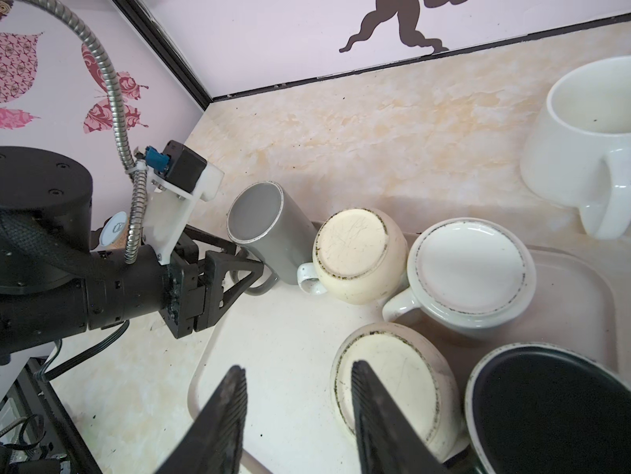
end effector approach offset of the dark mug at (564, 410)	1.7 cm
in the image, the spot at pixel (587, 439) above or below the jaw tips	below
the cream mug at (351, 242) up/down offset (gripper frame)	3.2 cm down
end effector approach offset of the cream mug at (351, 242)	14.4 cm
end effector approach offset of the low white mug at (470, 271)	9.7 cm
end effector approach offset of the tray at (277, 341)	17.0 cm
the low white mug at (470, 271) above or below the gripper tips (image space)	above
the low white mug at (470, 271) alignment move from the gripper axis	13.0 cm right / 2.9 cm down
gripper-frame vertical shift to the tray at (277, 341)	17.9 cm down
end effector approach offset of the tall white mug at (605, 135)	13.5 cm
